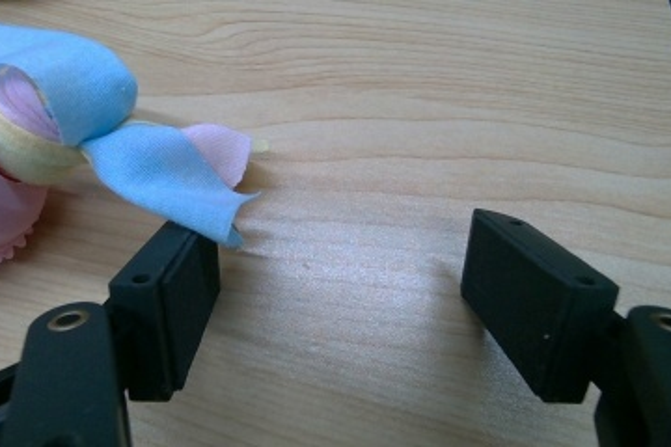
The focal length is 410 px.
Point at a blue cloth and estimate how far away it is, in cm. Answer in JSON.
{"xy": [151, 166], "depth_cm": 8.5}
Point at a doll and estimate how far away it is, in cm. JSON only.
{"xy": [25, 90], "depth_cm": 7.8}
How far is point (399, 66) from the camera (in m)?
0.144
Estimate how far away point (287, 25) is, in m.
0.155
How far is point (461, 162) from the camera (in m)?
0.123
